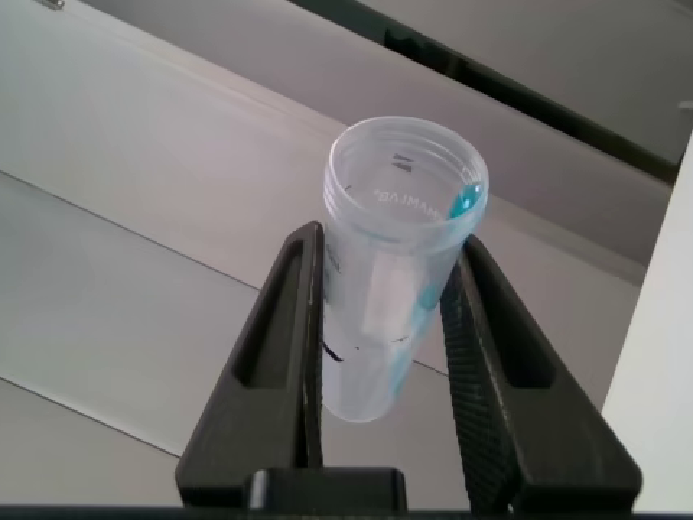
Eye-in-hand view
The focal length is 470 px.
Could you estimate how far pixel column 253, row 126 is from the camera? Roughly 84.6 cm
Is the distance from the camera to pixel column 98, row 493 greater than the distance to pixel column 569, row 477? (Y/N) Y
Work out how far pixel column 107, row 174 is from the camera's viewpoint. Roughly 97.2 cm
